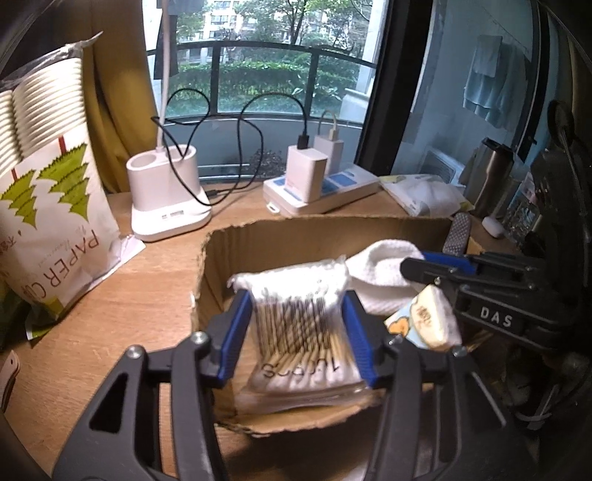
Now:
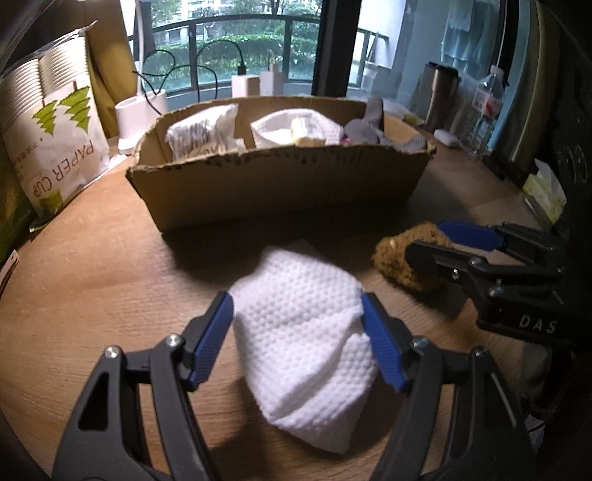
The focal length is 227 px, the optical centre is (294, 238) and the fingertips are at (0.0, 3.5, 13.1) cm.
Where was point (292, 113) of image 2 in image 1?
[391, 245]
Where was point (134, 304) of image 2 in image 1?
out of view
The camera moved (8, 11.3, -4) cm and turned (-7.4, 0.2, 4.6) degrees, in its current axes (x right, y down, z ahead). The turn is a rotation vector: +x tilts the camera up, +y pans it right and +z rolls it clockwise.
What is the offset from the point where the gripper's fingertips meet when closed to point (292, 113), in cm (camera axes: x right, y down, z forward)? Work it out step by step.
Same point in image 1: (391, 245)
Lens distortion: too large to triangulate
Depth by eye ≈ 21.7 cm
Right of the camera ≈ -0.2 cm
Down from the camera ≈ -13.5 cm
From the fingertips = (right, down, depth) − fingertips = (-0.2, -13.5, 21.7) − (0.0, 3.5, 13.1) = (-0.2, -17.0, 8.6) cm
If I closed now, would that point be between the fingertips? no
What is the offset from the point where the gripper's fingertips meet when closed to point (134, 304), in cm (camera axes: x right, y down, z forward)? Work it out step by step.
Same point in image 1: out of view, so can't triangulate
Depth by eye ≈ 12.5 cm
Right of the camera ≈ -11.2 cm
Down from the camera ≈ 4.6 cm
From the fingertips = (right, down, depth) − fingertips = (-11.2, 4.6, 12.5) − (0.0, 3.5, 13.1) = (-11.2, 1.1, -0.6) cm
If I closed now, would that point be between the fingertips? no
